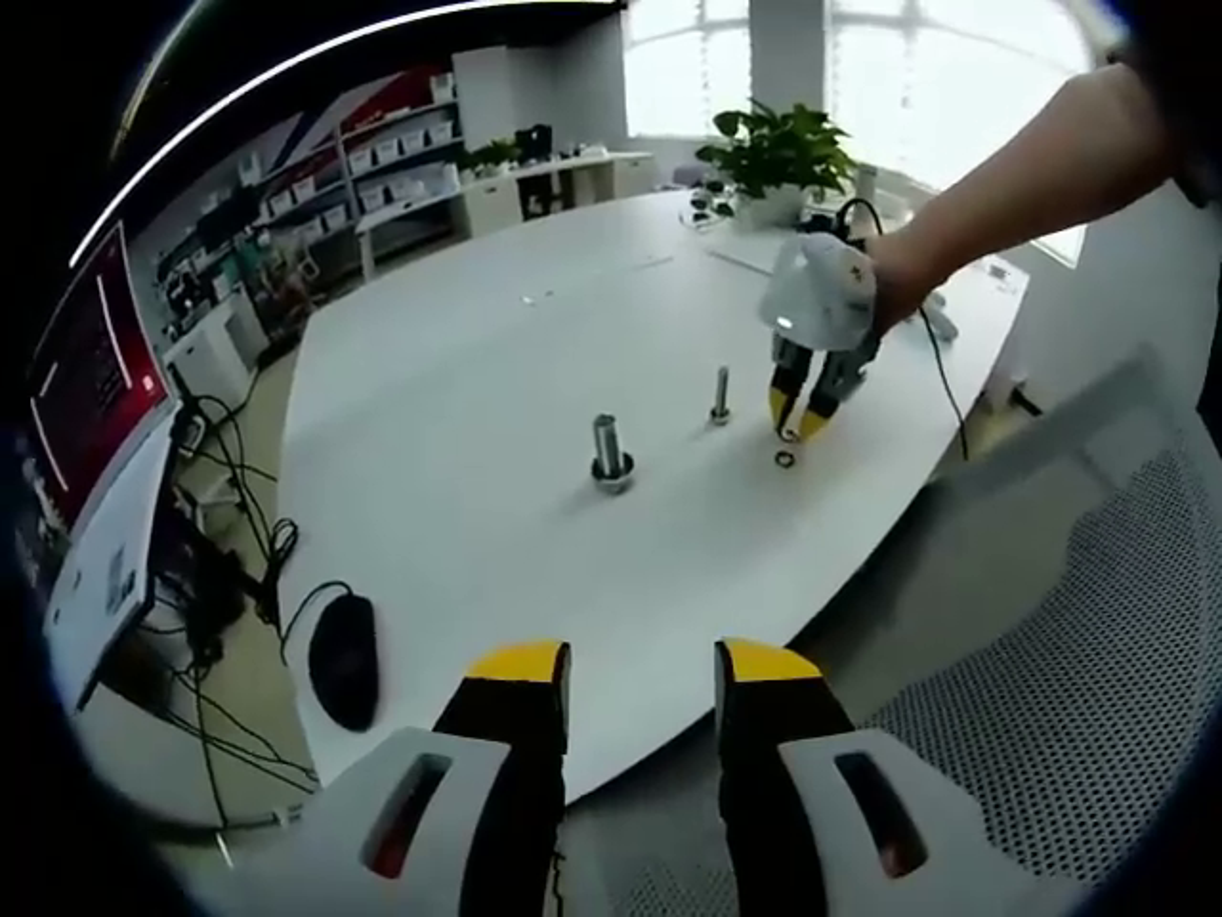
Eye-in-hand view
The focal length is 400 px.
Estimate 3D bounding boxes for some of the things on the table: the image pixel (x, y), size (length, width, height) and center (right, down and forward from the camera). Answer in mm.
large metal bolt: [611, 467]; [32, 25, 66]; [0, 2, 318] mm

